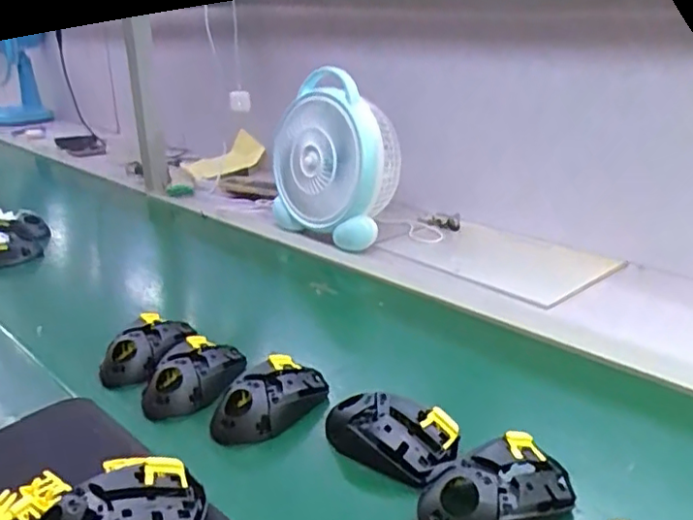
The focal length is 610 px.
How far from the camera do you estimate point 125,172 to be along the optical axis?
132.2 centimetres

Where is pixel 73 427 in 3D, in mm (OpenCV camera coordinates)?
(-237, 145, 528)

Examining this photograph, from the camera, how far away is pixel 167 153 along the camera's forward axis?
1.565 meters

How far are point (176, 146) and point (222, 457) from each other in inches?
44.90

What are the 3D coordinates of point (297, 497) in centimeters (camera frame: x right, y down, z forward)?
(-3.7, 18.0, 46.1)

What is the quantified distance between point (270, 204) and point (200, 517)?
737 millimetres

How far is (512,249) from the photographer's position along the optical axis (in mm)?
908

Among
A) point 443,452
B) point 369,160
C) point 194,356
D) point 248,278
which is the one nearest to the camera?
point 443,452

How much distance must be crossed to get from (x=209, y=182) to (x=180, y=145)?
348mm

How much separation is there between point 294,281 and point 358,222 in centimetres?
20.7

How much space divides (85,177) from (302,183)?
0.650 meters

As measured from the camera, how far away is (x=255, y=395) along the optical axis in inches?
20.83

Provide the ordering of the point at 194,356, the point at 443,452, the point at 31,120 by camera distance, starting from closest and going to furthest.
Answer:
1. the point at 443,452
2. the point at 194,356
3. the point at 31,120

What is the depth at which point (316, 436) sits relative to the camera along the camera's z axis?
537 mm

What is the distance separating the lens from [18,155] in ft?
4.904

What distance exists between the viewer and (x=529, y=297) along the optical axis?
0.776m

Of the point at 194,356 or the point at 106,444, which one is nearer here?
the point at 106,444

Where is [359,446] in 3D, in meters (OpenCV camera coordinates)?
(0.010, 0.151, 0.492)

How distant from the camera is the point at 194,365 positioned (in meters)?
0.580

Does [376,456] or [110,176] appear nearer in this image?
[376,456]

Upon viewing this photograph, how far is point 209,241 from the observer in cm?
110.9

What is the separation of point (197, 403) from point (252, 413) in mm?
79

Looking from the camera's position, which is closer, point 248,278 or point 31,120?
point 248,278
